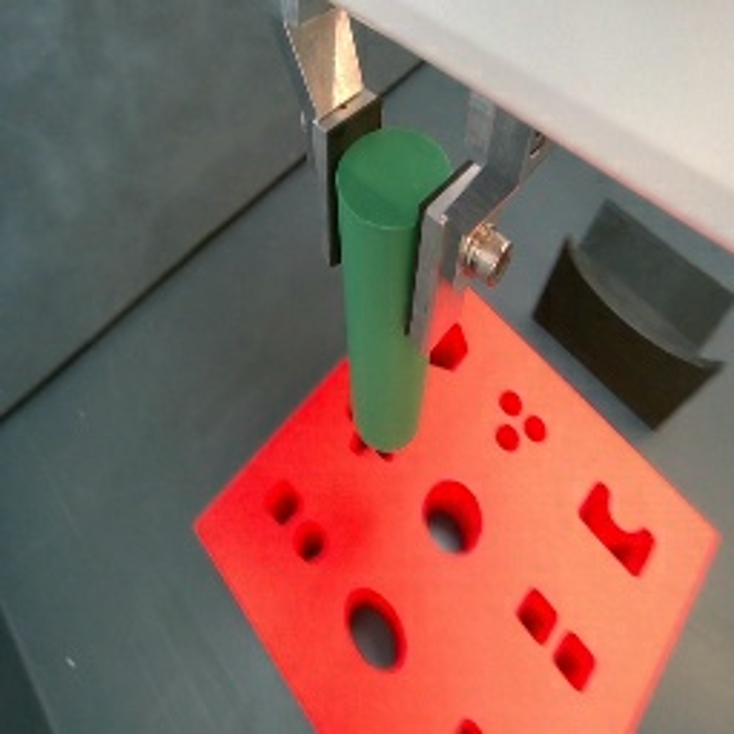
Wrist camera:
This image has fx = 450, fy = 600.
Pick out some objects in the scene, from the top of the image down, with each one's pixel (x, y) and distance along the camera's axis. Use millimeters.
black curved block: [623, 302], 393 mm
red board with holes: [520, 569], 262 mm

